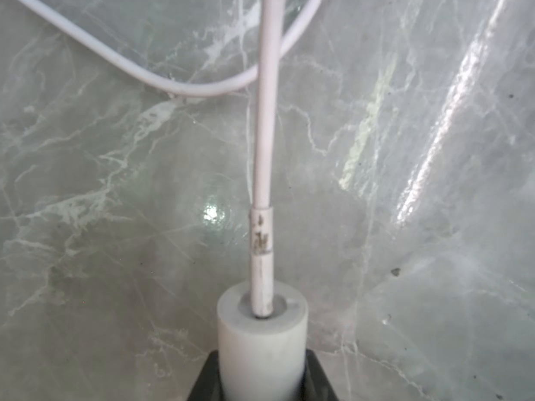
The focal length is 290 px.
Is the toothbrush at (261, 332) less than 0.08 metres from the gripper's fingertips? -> Yes.
